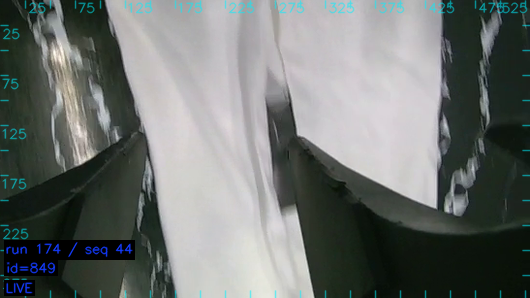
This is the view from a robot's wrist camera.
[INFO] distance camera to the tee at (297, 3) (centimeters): 26
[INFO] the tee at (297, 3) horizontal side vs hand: right
